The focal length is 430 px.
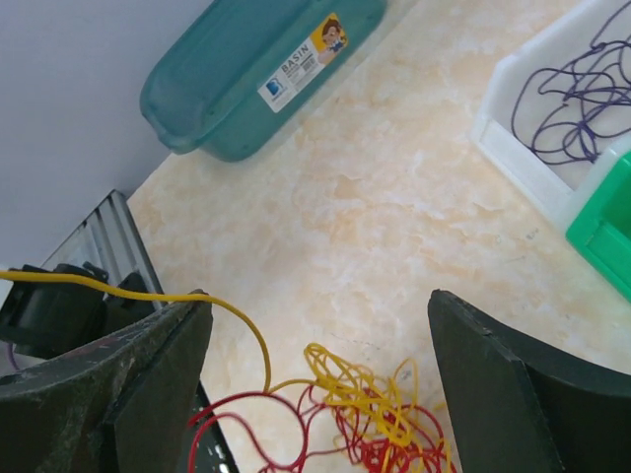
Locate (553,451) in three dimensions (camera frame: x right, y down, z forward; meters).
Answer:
(0.039, 0.035, 0.068)

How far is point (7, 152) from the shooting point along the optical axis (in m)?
0.615

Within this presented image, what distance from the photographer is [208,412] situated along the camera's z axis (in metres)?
0.411

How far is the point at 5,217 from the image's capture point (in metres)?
0.662

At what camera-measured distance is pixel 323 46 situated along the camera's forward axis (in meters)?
0.499

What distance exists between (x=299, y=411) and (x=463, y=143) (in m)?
0.282

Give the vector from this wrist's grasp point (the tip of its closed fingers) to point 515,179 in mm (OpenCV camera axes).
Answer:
(148, -64, 166)

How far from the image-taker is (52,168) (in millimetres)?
657

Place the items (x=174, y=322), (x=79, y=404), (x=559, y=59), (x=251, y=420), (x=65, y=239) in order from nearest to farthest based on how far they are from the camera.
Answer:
1. (x=79, y=404)
2. (x=174, y=322)
3. (x=559, y=59)
4. (x=251, y=420)
5. (x=65, y=239)

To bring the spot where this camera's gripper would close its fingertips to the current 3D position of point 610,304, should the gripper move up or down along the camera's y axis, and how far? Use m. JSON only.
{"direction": "down", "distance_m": 0.024}

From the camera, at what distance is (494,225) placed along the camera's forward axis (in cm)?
34.1

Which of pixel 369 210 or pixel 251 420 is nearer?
pixel 251 420

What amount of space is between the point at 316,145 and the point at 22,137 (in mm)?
432

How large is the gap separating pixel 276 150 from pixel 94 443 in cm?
48.2

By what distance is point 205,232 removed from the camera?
53.8 centimetres

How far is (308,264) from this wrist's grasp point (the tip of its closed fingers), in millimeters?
278

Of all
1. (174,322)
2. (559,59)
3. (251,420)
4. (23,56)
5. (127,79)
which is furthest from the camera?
(127,79)

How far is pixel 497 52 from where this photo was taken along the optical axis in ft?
1.371

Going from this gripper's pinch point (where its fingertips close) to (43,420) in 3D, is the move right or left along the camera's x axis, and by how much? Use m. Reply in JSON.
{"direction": "left", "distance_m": 0.042}

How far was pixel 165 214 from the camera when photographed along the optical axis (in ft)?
1.986

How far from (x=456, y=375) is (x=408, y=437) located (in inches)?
7.96

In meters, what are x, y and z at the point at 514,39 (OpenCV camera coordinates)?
(0.198, -0.196, 0.414)

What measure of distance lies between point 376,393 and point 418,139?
0.805 feet

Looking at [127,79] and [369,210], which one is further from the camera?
[127,79]

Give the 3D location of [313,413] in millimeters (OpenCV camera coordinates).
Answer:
(-2, 147, 353)

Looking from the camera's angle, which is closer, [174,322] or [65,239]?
[174,322]

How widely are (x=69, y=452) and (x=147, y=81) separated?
2.130 ft
